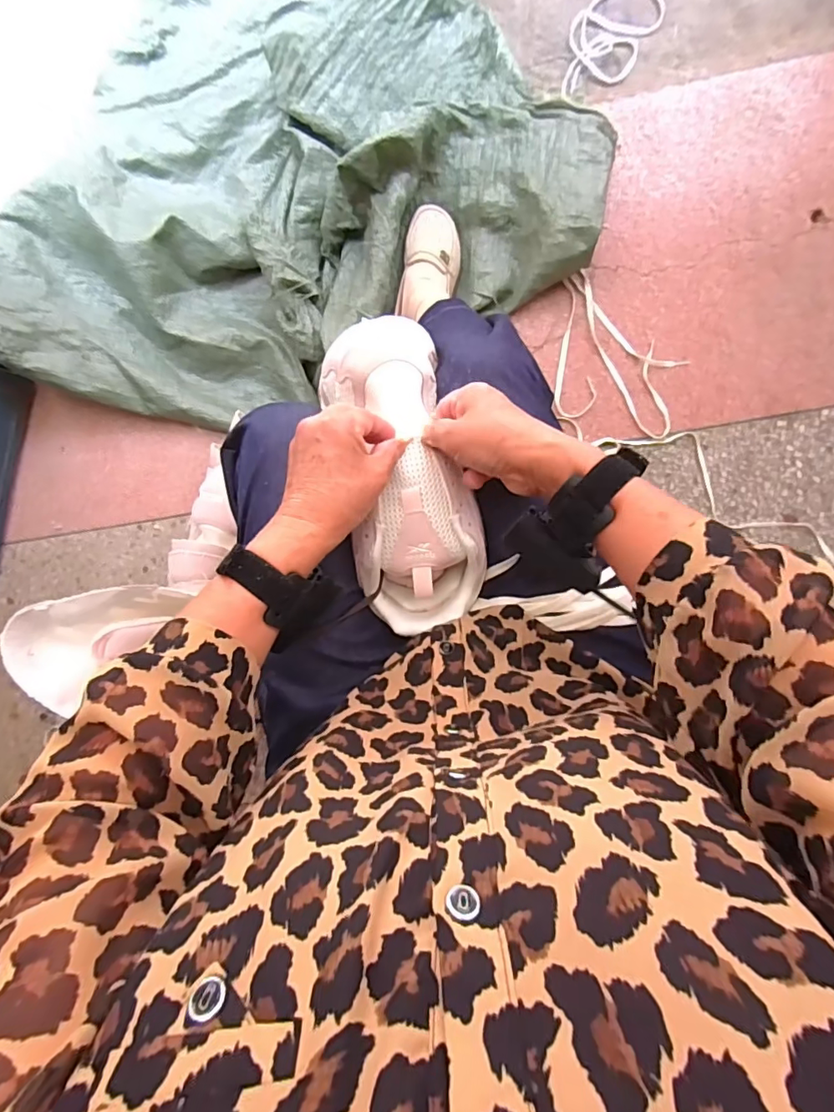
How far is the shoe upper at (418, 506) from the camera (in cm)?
43.1
